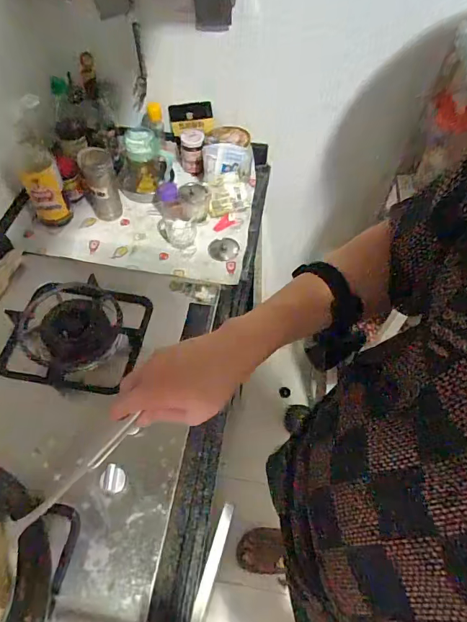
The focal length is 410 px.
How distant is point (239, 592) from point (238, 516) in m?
0.214

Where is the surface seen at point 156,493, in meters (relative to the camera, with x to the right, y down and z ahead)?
(-0.118, 0.279, 0.628)

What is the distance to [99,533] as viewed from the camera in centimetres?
59.5

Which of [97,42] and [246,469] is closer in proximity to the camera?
[97,42]

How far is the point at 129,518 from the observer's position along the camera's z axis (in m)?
0.606

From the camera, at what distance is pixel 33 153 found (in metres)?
0.785

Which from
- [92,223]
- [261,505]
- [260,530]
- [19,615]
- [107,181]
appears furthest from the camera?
[261,505]

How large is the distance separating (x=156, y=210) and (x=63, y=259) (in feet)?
0.805

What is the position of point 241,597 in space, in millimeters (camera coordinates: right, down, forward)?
(22, 846, 1214)

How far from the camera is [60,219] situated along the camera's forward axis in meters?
0.908

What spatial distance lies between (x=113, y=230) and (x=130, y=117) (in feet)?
1.180

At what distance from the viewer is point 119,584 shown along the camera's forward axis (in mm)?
556

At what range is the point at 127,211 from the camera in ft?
3.208

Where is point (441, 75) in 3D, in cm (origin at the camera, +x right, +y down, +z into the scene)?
(40.5, -45.8, 80.0)

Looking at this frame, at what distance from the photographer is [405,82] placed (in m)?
0.968

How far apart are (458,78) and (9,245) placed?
956 mm

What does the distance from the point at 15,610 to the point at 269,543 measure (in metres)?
0.885

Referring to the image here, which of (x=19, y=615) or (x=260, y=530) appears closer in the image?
(x=19, y=615)

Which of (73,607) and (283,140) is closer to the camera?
(73,607)

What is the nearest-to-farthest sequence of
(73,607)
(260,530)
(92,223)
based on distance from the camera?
(73,607), (92,223), (260,530)

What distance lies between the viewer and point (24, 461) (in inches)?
25.15

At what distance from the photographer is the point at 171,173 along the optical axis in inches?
38.49

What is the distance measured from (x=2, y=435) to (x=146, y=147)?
642 millimetres
